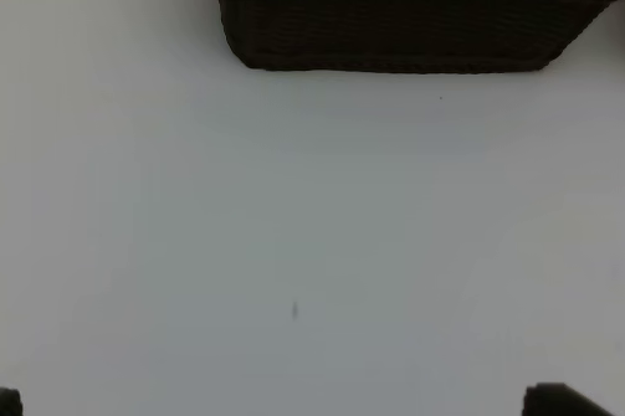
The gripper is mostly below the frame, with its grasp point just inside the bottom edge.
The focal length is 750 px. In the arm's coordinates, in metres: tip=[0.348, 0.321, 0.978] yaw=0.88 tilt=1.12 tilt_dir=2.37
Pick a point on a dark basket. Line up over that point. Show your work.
Dark basket: pixel (395, 18)
Where the gripper would land: below the image
Gap right in the image: about 0.116 m
Gap up in the image: about 0.353 m
Image right, in the arm's axes = (cos(yaw), sin(yaw)) = (cos(0.88), sin(0.88)) = (0.637, 0.771)
Image up, in the arm's axes = (-sin(yaw), cos(yaw)) = (-0.771, 0.637)
Move = gap right * image right + gap up * image up = 0.116 * (0.637, 0.771) + 0.353 * (-0.771, 0.637) = (-0.198, 0.314) m
New position = tip + move = (0.348, 0.321) + (-0.198, 0.314) = (0.150, 0.635) m
Distance to move = sqrt((-0.198)^2 + 0.314^2) = 0.371 m
Lined up before moving (within 0.02 m)? 0.371 >= 0.02, so no
